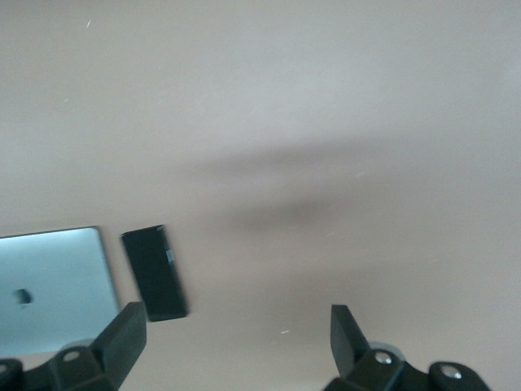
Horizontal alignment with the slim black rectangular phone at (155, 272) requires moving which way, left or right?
Left

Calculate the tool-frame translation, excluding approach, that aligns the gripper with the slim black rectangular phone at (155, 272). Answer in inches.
Left 6.3 in, then down 4.0 in

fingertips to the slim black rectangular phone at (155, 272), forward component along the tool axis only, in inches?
Approx. 13.1 in

